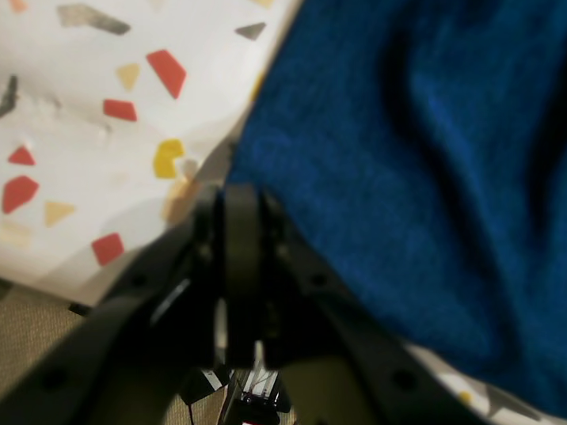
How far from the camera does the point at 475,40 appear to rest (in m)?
0.156

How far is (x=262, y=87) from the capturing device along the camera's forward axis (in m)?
0.140

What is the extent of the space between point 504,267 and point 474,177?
3.4cm

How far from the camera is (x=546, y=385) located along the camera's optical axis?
0.167m

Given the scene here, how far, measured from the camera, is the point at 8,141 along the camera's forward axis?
113 mm

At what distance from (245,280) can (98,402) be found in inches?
1.71

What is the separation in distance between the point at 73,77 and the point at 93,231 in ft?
0.149

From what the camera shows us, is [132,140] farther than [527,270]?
No

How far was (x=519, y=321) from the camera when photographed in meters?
0.163

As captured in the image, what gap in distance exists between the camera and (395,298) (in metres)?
0.152

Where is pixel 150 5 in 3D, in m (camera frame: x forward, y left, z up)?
(0.127, 0.040, 0.061)

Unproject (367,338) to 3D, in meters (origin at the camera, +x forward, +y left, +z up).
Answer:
(0.072, -0.014, -0.021)

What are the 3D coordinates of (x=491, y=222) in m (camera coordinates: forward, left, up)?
(0.159, -0.072, -0.004)

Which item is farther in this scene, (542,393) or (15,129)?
(542,393)

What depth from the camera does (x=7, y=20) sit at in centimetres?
11.4

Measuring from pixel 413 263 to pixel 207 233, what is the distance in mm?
86

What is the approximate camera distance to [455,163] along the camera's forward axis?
0.154 meters

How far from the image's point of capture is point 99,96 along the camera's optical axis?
0.124m

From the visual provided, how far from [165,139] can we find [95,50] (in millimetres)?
32

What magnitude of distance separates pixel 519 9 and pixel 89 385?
174 mm

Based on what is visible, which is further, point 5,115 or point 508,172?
point 508,172
